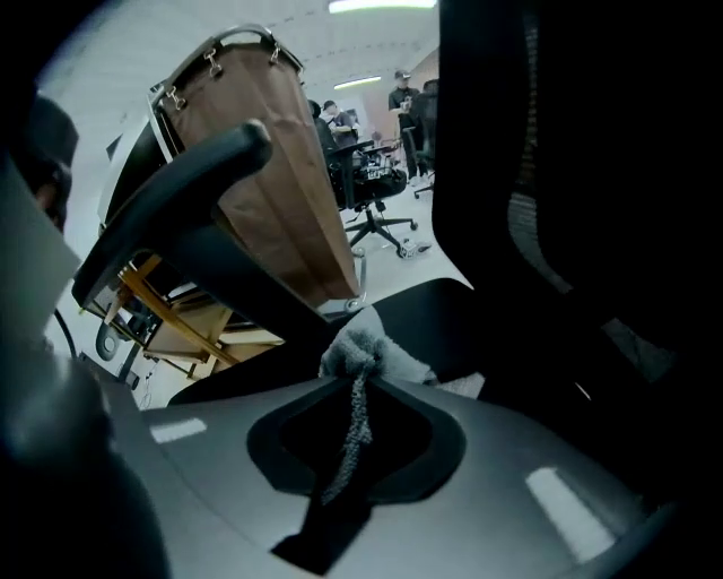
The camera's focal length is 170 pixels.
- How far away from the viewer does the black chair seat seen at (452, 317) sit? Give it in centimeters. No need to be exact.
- 16 centimeters
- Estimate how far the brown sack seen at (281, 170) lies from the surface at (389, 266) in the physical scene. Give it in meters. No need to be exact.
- 0.86 meters
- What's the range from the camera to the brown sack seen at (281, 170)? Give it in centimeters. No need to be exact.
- 35 centimeters
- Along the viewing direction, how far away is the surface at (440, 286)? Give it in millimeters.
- 187 millimeters
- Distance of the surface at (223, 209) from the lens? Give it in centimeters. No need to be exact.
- 36 centimeters
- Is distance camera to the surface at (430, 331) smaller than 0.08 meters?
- nope
